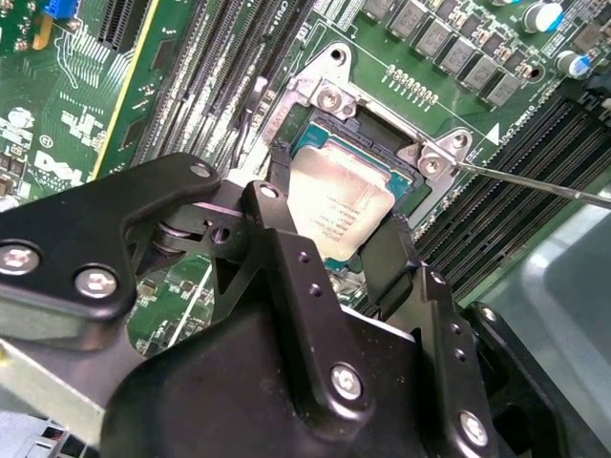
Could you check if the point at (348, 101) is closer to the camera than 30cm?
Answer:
Yes.
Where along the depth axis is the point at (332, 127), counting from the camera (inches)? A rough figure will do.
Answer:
Around 6in.
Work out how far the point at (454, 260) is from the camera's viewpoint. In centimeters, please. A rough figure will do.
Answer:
Around 17cm.
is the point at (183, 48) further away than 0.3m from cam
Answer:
No.
